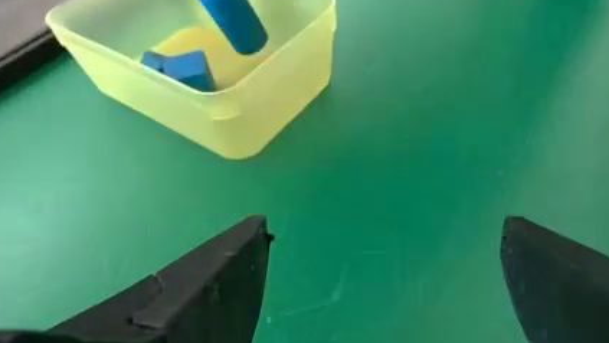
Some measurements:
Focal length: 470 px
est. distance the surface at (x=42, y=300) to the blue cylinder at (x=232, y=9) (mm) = 218
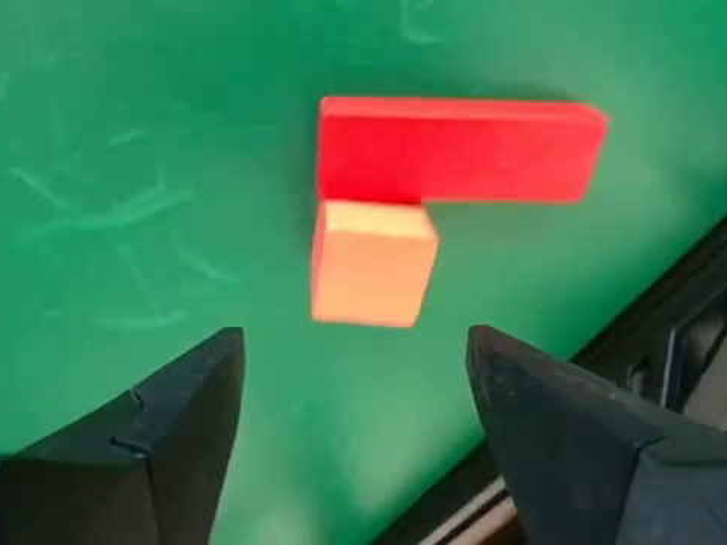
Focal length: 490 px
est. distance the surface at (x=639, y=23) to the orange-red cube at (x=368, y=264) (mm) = 90
